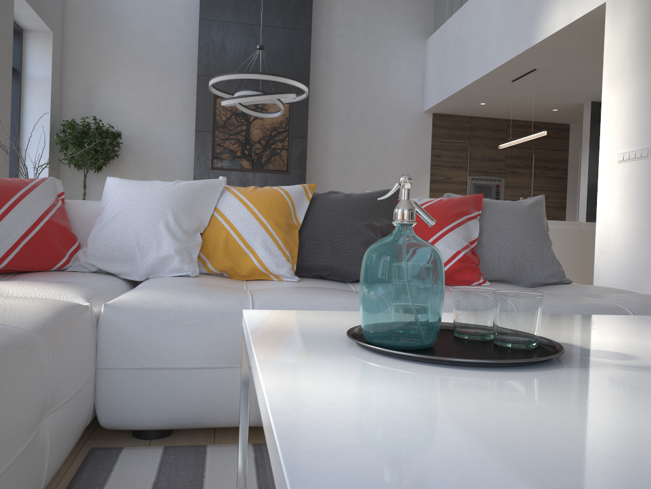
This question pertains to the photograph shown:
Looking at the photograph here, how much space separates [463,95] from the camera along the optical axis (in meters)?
7.30

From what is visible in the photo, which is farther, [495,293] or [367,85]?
[367,85]

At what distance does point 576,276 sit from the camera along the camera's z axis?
215 inches

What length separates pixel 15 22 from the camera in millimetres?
6667

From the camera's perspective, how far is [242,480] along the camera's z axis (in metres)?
1.20

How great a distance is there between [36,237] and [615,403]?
201 cm

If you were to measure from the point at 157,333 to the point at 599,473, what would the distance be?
1.31m

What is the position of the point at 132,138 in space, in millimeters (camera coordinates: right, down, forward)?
(-2603, -1428, 7605)

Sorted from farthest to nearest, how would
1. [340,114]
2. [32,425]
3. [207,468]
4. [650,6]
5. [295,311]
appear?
[340,114], [650,6], [207,468], [295,311], [32,425]

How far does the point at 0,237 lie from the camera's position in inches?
77.4

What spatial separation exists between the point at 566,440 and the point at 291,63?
767 cm

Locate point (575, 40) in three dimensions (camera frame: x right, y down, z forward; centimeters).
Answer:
(230, -187, 518)

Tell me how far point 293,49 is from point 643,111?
489 centimetres

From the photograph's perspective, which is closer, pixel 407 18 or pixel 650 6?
pixel 650 6

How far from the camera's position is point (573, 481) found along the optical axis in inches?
15.4

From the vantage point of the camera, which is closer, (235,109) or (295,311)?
(295,311)

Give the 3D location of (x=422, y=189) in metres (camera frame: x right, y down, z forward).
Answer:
(1.44, -0.81, 8.35)

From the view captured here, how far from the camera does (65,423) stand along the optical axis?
1.22 m

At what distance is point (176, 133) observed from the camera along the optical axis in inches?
304

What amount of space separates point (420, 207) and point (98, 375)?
42.5 inches

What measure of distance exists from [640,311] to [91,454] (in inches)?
68.2

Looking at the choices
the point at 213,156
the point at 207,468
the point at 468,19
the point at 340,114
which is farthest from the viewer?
the point at 340,114

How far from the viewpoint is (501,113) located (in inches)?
324
